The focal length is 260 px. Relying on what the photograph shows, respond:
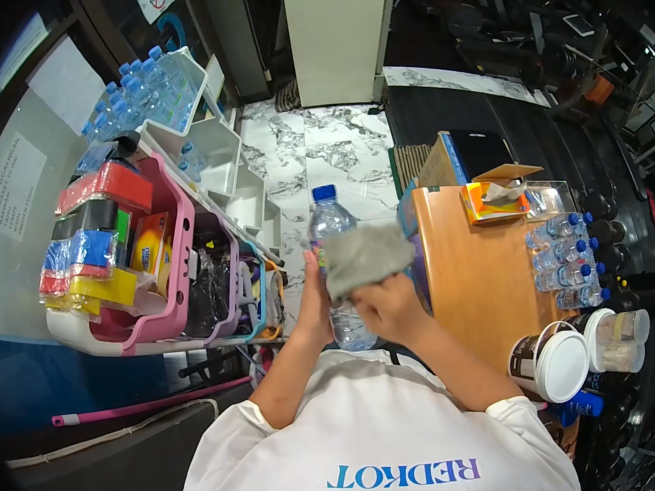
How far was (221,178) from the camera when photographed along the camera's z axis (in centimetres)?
90.7

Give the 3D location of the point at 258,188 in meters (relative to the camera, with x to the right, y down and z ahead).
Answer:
(-0.321, -0.265, 1.181)

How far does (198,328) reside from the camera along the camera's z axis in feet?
2.134

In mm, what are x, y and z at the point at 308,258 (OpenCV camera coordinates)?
(-24, 16, 330)

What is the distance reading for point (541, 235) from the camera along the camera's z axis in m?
0.624

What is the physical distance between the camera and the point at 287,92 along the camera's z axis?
1.836m

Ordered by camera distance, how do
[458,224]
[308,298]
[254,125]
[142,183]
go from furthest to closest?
[254,125], [458,224], [142,183], [308,298]

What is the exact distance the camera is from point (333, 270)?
0.966ft

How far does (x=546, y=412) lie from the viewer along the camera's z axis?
49.6cm

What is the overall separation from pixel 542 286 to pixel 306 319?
2.482ft

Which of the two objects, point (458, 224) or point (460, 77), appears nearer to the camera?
point (458, 224)

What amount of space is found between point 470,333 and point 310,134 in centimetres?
158.9

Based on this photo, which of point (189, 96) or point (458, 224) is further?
point (458, 224)

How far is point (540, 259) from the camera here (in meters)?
0.624

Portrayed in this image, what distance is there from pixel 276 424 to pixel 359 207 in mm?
1390

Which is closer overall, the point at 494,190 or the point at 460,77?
the point at 494,190

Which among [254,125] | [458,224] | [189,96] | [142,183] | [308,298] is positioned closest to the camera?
[308,298]

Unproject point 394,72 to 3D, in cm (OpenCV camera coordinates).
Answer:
(54.4, -154.6, 190.6)

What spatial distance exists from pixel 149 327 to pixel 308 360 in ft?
0.911

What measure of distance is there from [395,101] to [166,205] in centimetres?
185.5

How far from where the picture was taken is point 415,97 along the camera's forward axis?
68.85 inches

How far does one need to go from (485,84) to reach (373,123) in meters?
1.255

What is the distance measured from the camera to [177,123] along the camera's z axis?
52.9cm
